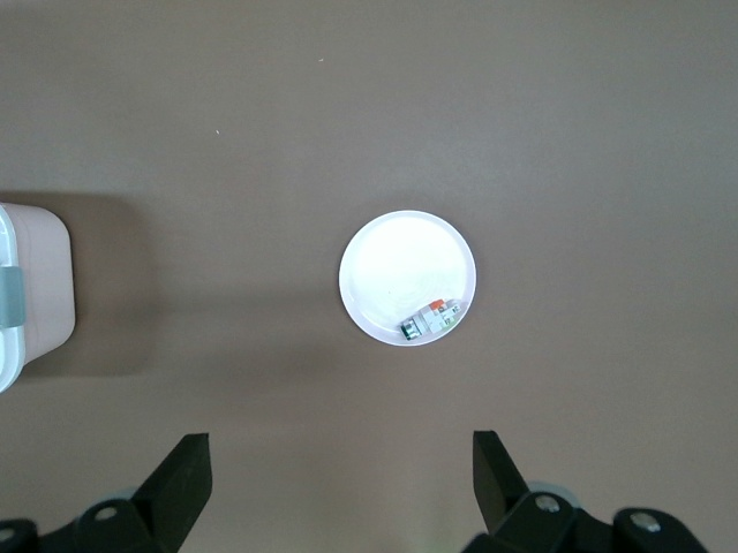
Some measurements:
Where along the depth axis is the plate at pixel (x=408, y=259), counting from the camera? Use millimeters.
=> Roughly 611 mm
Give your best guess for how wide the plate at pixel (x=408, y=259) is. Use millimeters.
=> Roughly 184 mm
